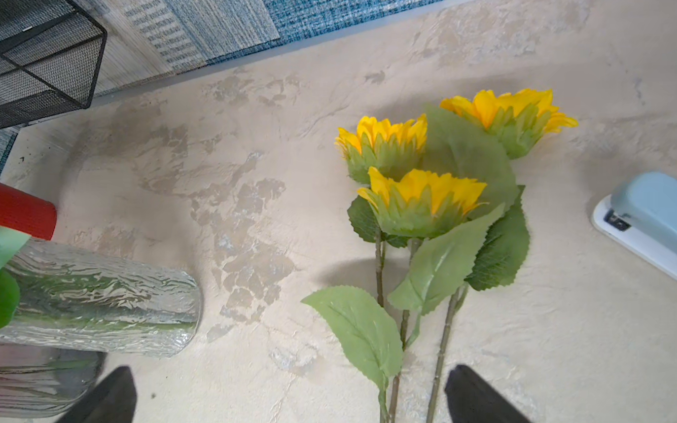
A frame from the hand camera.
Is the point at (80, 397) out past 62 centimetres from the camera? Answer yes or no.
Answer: No.
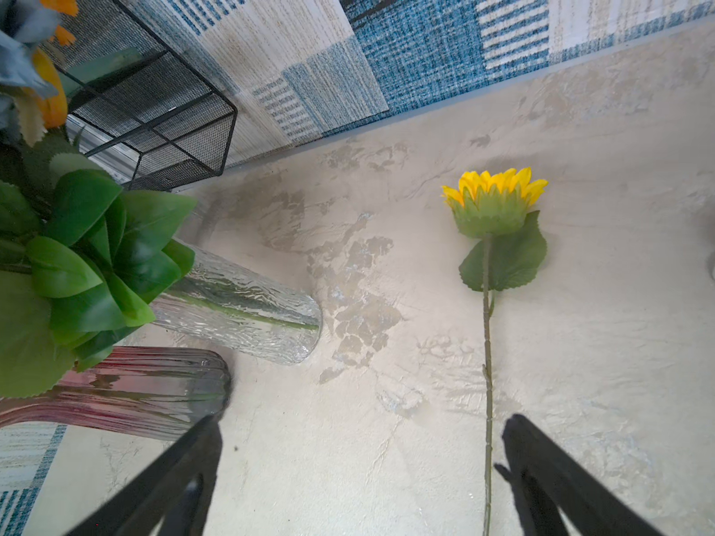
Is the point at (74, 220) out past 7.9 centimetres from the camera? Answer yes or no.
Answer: Yes.
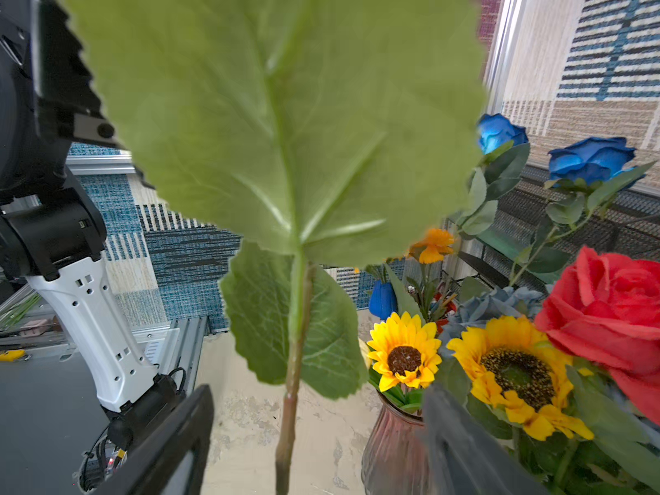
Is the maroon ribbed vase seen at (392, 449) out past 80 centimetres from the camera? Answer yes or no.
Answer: No.
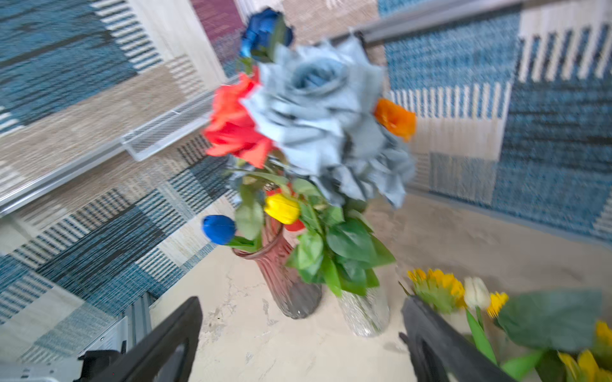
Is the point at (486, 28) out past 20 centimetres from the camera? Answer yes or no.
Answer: Yes.
